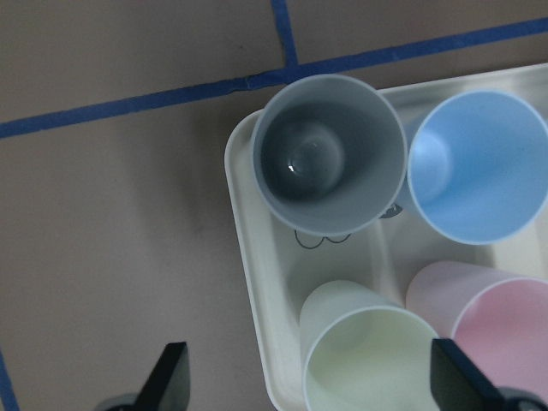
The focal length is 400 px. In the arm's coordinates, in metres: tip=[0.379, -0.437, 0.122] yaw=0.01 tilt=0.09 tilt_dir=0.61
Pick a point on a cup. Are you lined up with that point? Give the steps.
Cup: at (364, 346)
Going straight down, the gripper lands at: (283, 279)
Error right in the image ≈ 0.050 m
Error up in the image ≈ -0.039 m
Image right, in the arm's axes = (cos(yaw), sin(yaw)) = (cos(0.01), sin(0.01)) = (1.000, 0.010)
Image up, in the arm's axes = (-sin(yaw), cos(yaw)) = (-0.010, 1.000)
Move = error right * image right + error up * image up = 0.050 * (1.000, 0.010) + (-0.039) * (-0.010, 1.000) = (0.050, -0.038) m
Target = tip + move = (0.379, -0.437) + (0.050, -0.038) = (0.429, -0.475) m
Distance to move = sqrt(0.050^2 + (-0.038)^2) = 0.063 m
Lined up (within 0.02 m)? 0.063 >= 0.02, so no
